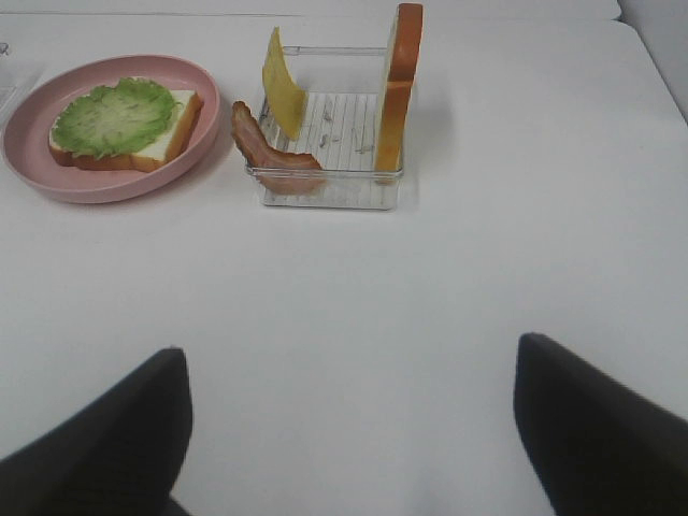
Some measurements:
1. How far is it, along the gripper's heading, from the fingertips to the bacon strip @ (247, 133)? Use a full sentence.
The remaining forward travel before the fingers are even with the bacon strip @ (247, 133) is 34.2cm.
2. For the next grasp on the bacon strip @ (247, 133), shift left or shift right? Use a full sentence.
Relative to the end effector, the bacon strip @ (247, 133) falls on the left.
